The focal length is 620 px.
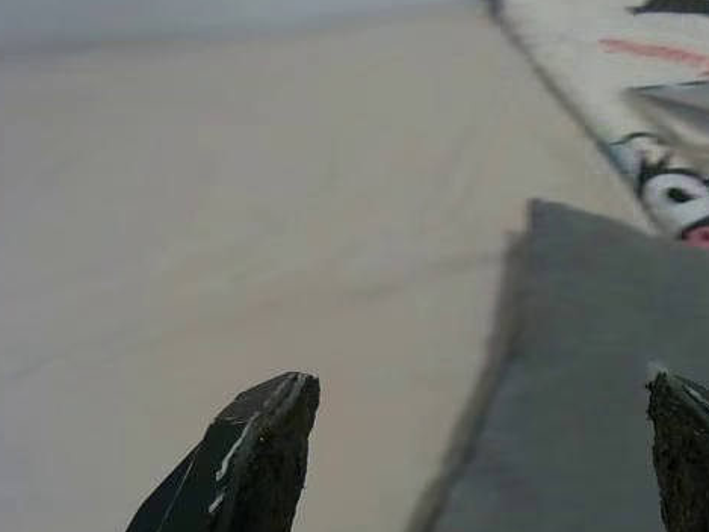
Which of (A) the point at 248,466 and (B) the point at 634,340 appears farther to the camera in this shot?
(B) the point at 634,340

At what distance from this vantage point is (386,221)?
0.541 metres

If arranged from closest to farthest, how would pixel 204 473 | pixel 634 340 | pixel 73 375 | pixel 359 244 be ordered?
pixel 204 473, pixel 634 340, pixel 73 375, pixel 359 244

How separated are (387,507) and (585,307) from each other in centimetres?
17.2

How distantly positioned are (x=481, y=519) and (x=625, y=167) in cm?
40.0

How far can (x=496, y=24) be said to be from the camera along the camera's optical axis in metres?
0.811

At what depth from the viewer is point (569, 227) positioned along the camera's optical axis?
438 mm

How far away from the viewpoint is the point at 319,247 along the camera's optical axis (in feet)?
1.705

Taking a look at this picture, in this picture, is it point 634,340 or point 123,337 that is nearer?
point 634,340

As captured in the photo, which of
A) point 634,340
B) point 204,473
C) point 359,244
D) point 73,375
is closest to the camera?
point 204,473

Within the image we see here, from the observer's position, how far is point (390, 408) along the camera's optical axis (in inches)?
16.25

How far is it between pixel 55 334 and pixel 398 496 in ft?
0.893

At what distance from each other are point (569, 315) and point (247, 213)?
0.295m

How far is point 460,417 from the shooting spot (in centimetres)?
40.8

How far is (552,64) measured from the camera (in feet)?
2.328

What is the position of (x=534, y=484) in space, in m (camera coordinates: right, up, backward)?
(0.090, -0.110, -0.300)

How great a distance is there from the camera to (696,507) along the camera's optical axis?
84 mm

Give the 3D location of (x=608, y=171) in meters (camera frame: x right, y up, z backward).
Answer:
(0.245, 0.091, -0.584)

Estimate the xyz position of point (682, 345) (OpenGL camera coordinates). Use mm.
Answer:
(185, -45, -335)

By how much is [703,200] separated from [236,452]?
1.769 ft

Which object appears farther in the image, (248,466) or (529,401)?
(529,401)

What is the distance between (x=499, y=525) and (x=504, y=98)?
0.512 meters

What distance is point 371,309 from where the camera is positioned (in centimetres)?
47.4
